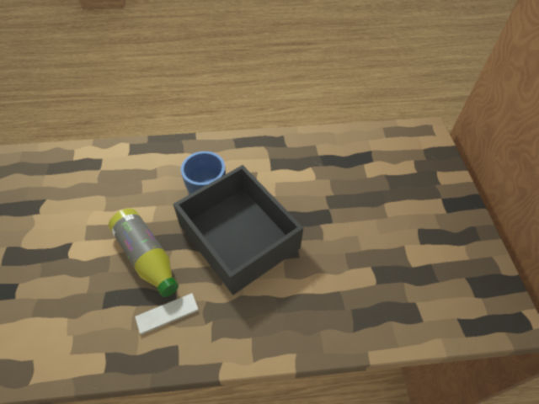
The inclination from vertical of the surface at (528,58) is 0 degrees.
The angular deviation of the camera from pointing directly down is 36 degrees.
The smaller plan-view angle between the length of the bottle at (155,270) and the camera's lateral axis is 53 degrees.
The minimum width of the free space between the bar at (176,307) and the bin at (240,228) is 5 cm.
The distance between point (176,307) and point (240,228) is 17 cm.
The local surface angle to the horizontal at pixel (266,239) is 0 degrees.
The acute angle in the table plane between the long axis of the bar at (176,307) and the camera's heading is 64 degrees.
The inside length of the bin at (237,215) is 15 cm.
